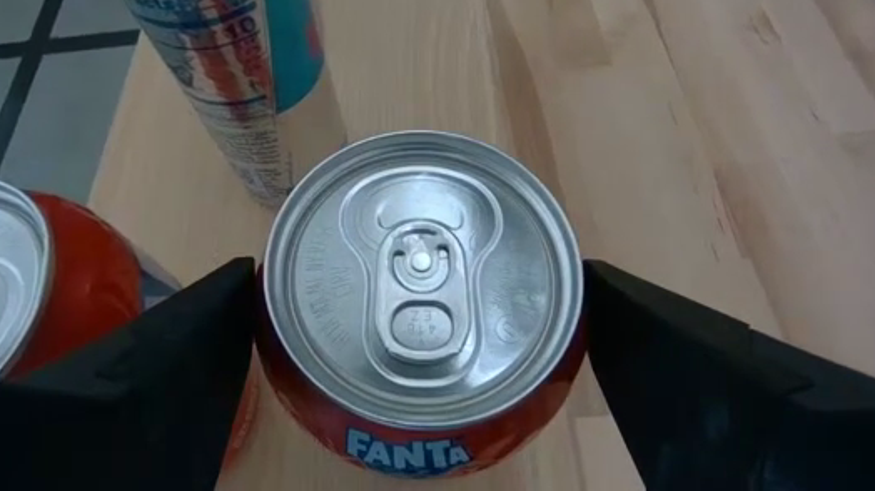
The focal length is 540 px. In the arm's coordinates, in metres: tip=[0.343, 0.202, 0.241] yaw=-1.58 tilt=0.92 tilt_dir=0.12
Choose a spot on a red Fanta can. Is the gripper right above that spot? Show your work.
Red Fanta can: at (419, 306)
Going straight down, the gripper lands at: (432, 290)
Gap right in the image ~ -0.001 m
Gap up in the image ~ -0.010 m
Image right, in the arm's axes = (cos(yaw), sin(yaw)) = (cos(-1.58), sin(-1.58)) = (-0.009, -1.000)
Image up, in the arm's axes = (-sin(yaw), cos(yaw)) = (1.000, -0.009)
Move = gap right * image right + gap up * image up = -0.001 * (-0.009, -1.000) + (-0.010) * (1.000, -0.009) = (-0.010, 0.001) m
Target = tip + move = (0.343, 0.202) + (-0.010, 0.001) = (0.333, 0.203) m
Distance to move = sqrt((-0.010)**2 + 0.001**2) = 0.010 m
Lined up (within 0.02 m)? 0.010 < 0.02, so yes
